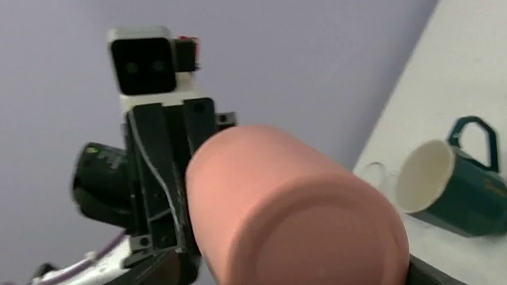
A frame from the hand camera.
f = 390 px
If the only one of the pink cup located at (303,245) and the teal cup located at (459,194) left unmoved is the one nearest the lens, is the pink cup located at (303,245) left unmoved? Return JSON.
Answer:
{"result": "yes"}
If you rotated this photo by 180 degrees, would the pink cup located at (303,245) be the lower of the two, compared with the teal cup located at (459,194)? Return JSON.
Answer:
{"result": "no"}
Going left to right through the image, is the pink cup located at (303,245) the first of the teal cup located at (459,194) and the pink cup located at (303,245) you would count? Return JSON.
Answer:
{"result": "yes"}
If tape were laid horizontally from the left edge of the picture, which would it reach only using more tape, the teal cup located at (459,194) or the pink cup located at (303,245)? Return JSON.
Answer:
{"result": "the teal cup"}
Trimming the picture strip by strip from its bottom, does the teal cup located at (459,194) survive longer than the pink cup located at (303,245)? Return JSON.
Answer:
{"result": "yes"}
